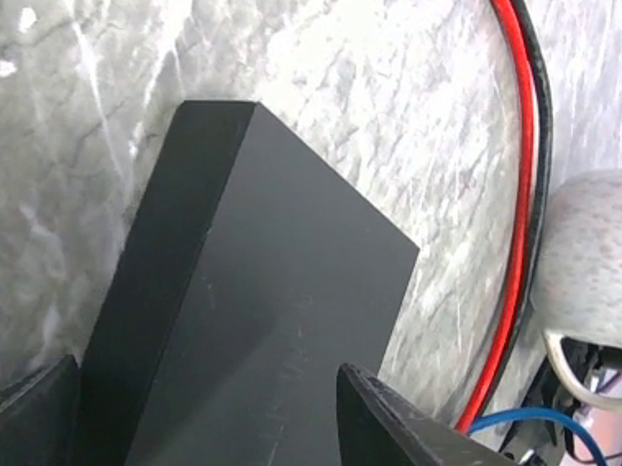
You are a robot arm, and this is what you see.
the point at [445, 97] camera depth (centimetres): 28
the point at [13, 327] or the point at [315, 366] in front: point at [13, 327]
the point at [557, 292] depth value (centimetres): 36
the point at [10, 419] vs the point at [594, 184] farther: point at [594, 184]
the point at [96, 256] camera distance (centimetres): 15
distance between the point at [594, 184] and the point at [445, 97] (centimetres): 13
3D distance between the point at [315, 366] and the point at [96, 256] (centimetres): 7
